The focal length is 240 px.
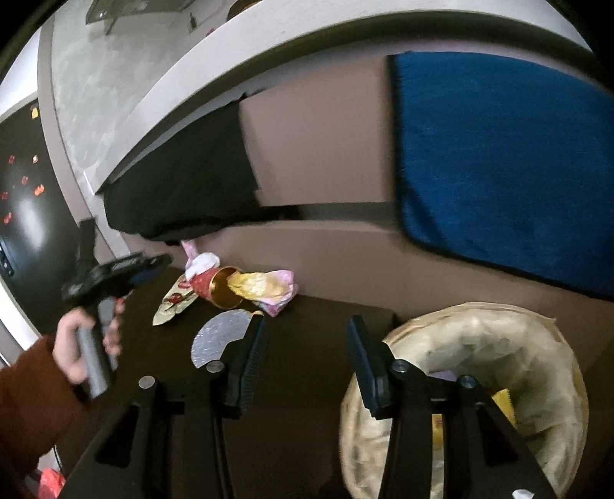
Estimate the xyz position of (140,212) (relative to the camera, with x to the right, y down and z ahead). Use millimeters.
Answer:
(-347, -100, 399)

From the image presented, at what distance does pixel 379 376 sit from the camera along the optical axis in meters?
0.073

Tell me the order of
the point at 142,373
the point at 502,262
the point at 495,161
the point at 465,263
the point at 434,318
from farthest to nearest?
the point at 142,373
the point at 434,318
the point at 465,263
the point at 502,262
the point at 495,161

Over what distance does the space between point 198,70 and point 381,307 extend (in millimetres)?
347

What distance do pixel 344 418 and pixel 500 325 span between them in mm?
187

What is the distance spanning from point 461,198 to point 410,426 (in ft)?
0.567

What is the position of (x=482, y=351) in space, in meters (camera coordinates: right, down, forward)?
(0.197, 0.101, 0.196)

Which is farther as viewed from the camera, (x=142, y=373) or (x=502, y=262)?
(x=142, y=373)

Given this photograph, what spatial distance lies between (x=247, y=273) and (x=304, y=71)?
28.9 centimetres

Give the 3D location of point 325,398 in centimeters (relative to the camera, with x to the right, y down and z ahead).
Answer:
(2.0, 13.9, 20.8)

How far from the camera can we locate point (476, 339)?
0.644ft

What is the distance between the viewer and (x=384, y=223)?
0.738ft

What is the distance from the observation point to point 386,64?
12.3cm

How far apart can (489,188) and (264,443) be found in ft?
0.984

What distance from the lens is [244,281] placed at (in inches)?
13.62

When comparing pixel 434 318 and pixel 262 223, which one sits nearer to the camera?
pixel 434 318

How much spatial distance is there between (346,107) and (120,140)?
0.412 metres

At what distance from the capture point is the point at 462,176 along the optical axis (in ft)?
0.476

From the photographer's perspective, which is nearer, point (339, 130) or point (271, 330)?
point (339, 130)

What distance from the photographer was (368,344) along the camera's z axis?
0.094 metres

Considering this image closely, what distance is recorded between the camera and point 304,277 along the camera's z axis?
1.055 ft

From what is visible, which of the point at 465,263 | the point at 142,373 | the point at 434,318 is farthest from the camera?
the point at 142,373

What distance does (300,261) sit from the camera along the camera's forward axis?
306 mm
